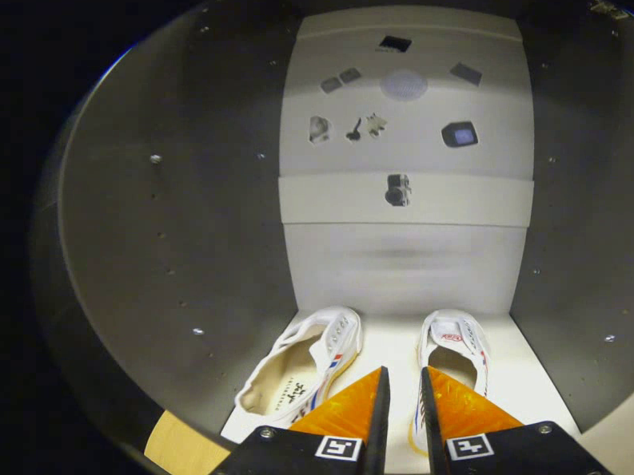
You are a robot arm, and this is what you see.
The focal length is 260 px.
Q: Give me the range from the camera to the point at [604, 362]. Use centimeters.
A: 8.2
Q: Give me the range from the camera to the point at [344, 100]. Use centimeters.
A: 30.7
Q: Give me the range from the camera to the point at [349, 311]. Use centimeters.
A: 31.9
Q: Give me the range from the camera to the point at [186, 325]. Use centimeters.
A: 19.6
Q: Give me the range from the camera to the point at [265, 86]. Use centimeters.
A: 28.2
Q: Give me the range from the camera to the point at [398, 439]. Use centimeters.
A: 15.2
